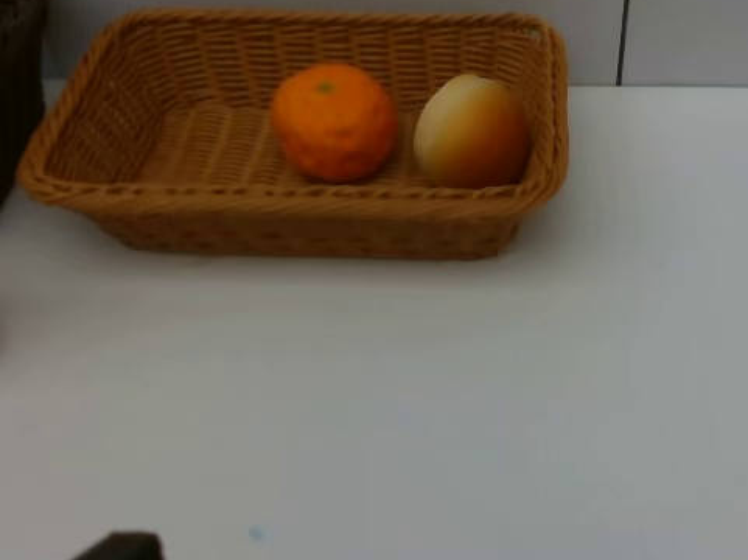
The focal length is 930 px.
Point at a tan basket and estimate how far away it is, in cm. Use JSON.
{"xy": [294, 231], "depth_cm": 52.9}
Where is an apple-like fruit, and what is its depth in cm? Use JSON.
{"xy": [471, 131], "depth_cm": 52.5}
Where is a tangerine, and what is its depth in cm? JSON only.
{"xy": [335, 122], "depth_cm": 55.6}
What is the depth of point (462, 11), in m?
0.654
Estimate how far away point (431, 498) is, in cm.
44.3
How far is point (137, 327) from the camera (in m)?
0.523
